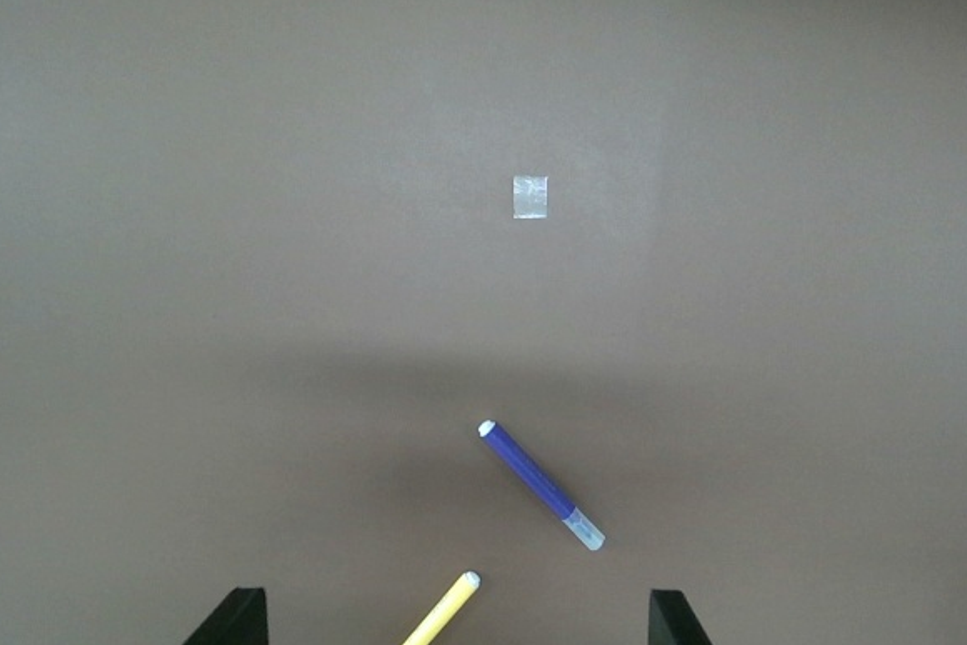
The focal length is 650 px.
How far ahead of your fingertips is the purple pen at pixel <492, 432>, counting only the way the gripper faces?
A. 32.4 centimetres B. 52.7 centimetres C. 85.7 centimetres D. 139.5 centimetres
A.
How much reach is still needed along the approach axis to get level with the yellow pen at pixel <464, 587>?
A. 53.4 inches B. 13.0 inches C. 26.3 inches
B.
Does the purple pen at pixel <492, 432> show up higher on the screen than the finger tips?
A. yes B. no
A.
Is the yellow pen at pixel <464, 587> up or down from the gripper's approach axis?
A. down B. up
A.
